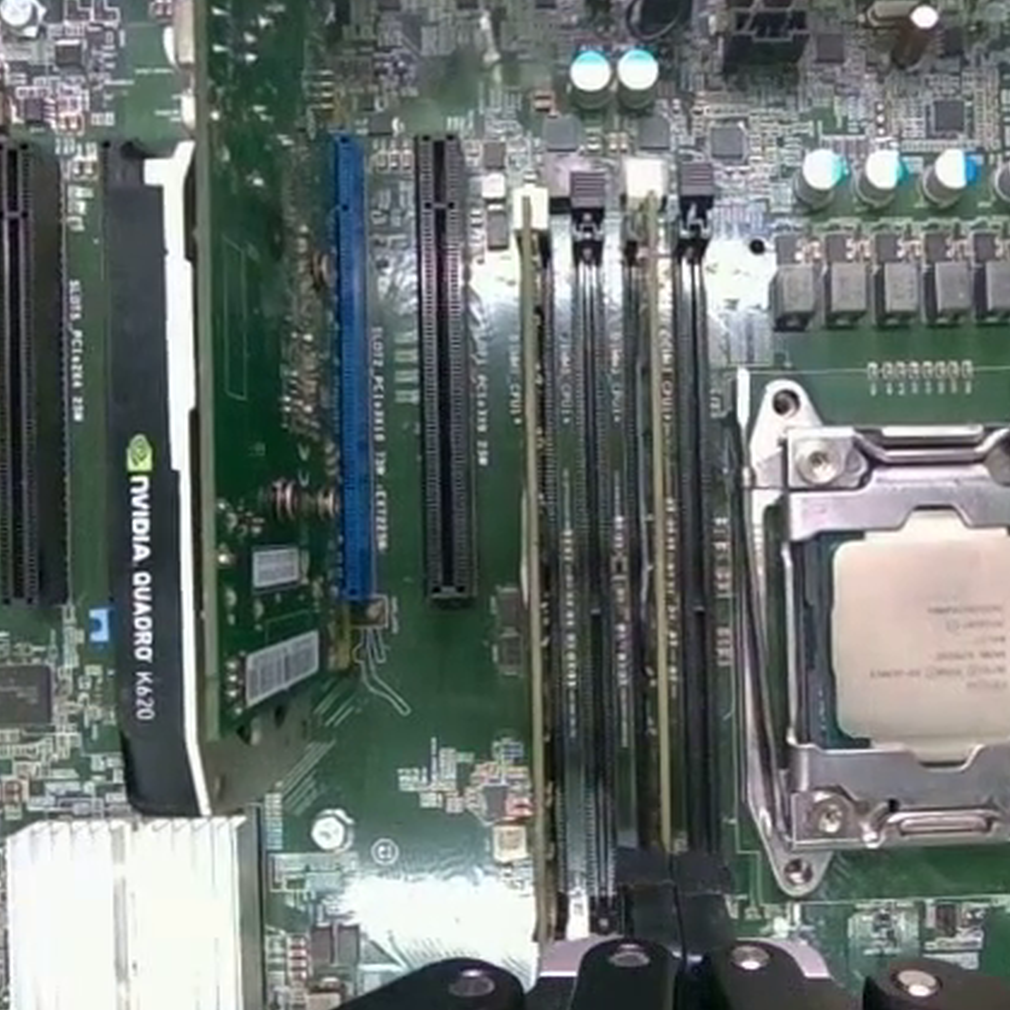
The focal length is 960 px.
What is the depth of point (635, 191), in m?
0.175
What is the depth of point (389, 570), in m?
0.191
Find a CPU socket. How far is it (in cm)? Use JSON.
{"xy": [938, 700], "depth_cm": 18.6}
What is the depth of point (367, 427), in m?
0.191
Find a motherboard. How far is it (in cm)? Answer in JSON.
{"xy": [483, 415], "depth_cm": 19.1}
